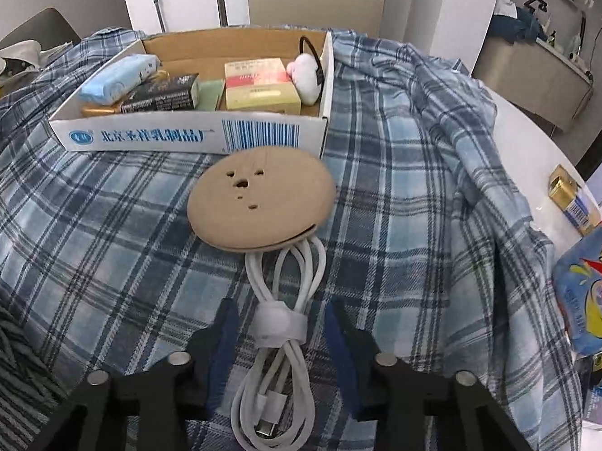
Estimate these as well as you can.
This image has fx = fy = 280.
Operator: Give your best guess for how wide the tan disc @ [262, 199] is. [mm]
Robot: 79 millimeters.
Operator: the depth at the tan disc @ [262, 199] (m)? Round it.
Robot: 0.14 meters.
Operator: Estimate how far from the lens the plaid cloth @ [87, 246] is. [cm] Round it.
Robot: 16 centimeters.
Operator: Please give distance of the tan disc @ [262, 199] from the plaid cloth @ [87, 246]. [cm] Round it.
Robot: 12 centimeters.
